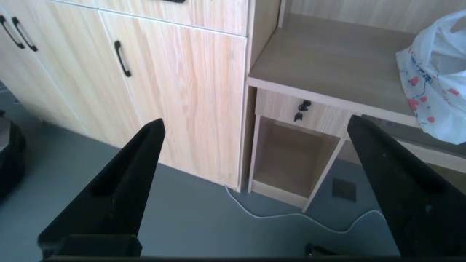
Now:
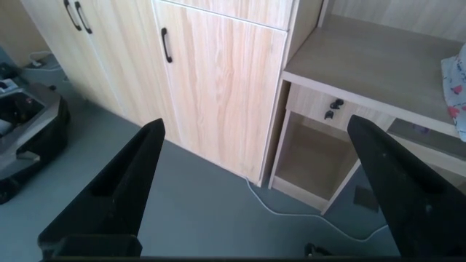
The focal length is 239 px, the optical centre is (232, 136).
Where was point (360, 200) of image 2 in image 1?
[338, 192]
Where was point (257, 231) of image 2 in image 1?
[241, 239]
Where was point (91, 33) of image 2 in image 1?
[36, 50]
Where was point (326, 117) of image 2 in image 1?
[296, 119]
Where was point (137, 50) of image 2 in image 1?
[92, 66]
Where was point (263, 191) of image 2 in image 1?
[243, 196]
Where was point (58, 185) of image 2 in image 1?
[19, 221]
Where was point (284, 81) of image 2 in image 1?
[250, 87]
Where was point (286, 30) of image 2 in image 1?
[245, 36]
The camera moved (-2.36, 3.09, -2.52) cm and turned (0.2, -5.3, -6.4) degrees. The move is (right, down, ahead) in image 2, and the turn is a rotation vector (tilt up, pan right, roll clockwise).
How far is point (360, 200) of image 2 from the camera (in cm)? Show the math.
Match in image 1: (338, 192)
Lens distortion: small
Without the rotation = (338, 192) rotated by (-0.2, 5.3, 6.4) degrees = (358, 209)
Parallax in y = 209 - 200 = 9 px, too small to triangulate
Depth by eye: about 104.1 cm
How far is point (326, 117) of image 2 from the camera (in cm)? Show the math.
Match in image 1: (296, 119)
Lens distortion: small
Without the rotation = (296, 119) rotated by (-0.2, 5.3, 6.4) degrees = (322, 128)
Parallax in y = 128 - 117 = 11 px
Pixels from centre = 128 - 136 = -8 px
Depth = (focal length * move down - pixels from centre * move ahead) / parallax = (239 * 3.09 - (-8) * (-2.52)) / 11 = (738.51 - 20.16) / 11 = 718.35 / 11 = 65.3 cm
